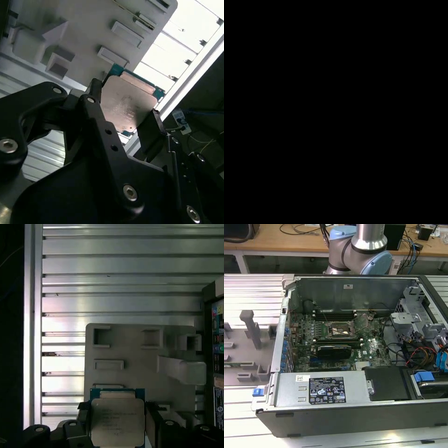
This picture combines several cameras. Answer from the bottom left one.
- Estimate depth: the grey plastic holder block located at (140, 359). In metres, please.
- 0.361 m
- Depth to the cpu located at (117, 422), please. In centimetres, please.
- 14.1 cm
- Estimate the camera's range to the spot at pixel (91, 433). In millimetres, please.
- 140 mm
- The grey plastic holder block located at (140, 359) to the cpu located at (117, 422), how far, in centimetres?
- 22.7 cm
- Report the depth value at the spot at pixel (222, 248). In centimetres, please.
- 38.2 cm
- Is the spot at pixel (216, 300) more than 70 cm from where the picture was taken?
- no
